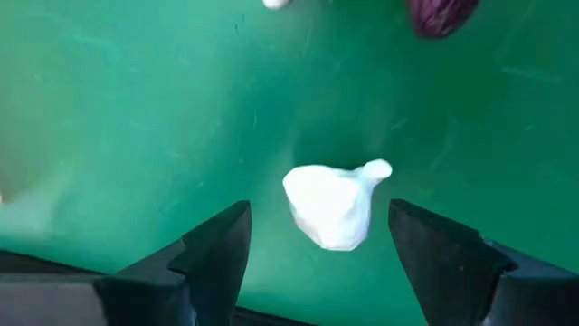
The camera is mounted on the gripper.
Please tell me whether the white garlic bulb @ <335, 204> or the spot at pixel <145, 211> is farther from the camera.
spot at pixel <145, 211>

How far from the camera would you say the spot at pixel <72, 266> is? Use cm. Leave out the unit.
19

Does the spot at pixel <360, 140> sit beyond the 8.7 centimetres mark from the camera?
Yes.

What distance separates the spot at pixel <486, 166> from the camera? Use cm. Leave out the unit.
11

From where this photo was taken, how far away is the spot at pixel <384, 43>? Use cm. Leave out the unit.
9

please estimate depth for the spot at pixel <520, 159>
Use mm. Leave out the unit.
106

